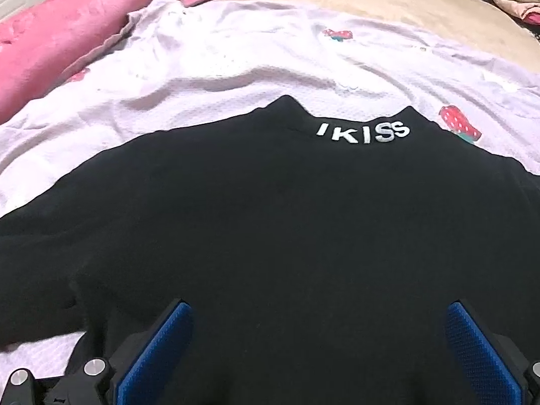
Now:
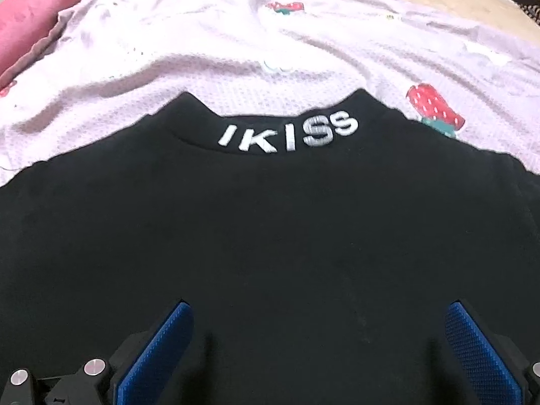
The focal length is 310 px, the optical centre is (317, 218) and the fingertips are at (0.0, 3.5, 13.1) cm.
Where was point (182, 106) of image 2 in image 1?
[285, 105]
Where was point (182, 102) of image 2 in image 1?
[285, 102]
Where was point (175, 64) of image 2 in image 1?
[271, 73]
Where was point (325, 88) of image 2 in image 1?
[382, 104]
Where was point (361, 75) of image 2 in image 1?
[407, 97]
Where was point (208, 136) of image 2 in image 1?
[309, 129]
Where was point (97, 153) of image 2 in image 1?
[215, 130]
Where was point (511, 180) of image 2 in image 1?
[514, 177]
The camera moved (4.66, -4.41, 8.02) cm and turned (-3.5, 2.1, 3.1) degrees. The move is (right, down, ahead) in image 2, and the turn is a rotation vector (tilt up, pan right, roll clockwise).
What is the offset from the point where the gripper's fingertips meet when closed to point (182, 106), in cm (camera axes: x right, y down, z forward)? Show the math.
Same point in image 1: (285, 105)
Lens distortion: too large to triangulate
Estimated depth ≈ 18.5 cm
Right of the camera ≈ -9.1 cm
Down from the camera ≈ -7.6 cm
Offset = (right, down, depth) − fingertips = (-9.1, -7.6, 18.5) − (0.0, 3.5, 13.1) = (-9.1, -11.1, 5.4) cm
Would closing now pinch that exact spot? no
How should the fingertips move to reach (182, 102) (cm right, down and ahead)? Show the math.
Same point in image 1: (285, 102)
Lens distortion: too large to triangulate
Estimated depth ≈ 18.5 cm
Right of the camera ≈ -9.1 cm
Down from the camera ≈ -7.8 cm
Offset = (right, down, depth) − fingertips = (-9.1, -7.8, 18.5) − (0.0, 3.5, 13.1) = (-9.1, -11.3, 5.4) cm
Would closing now pinch that exact spot? no
